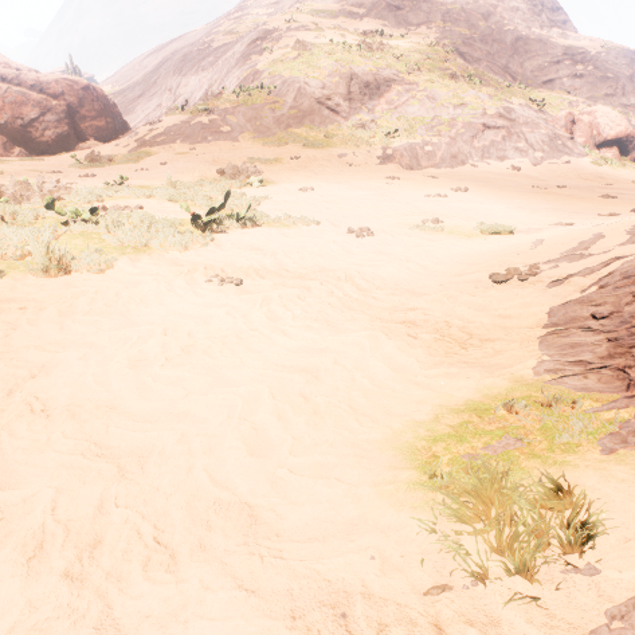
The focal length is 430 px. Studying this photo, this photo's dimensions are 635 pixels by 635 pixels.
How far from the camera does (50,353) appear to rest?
3.30m

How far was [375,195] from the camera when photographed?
42.3 feet

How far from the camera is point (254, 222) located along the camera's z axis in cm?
850

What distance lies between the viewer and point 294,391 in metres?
2.99

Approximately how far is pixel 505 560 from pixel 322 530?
0.71 meters

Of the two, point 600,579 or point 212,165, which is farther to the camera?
point 212,165

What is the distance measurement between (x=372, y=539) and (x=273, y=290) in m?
3.60

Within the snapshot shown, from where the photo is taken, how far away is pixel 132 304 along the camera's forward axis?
14.3 feet

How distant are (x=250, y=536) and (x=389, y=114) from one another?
2468cm

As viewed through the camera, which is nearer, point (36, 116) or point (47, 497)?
point (47, 497)

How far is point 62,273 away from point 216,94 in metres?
21.5

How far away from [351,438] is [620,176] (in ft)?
88.3

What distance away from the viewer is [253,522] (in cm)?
183

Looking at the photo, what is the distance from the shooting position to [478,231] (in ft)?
28.5

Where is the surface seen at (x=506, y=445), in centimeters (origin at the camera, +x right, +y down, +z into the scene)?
(97, 66, 216)

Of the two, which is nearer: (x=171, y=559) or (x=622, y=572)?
(x=622, y=572)

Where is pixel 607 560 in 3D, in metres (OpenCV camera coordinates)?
(0.93, 0.78, 1.33)

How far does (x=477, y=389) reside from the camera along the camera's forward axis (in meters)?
2.83

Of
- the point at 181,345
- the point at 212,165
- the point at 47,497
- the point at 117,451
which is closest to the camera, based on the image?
the point at 47,497

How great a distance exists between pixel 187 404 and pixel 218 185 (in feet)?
35.8

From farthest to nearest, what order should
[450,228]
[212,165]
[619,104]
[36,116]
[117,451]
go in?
[619,104] → [36,116] → [212,165] → [450,228] → [117,451]

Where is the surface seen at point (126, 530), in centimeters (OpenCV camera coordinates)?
(-84, 94, 178)

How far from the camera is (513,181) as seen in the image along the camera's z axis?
62.3 feet
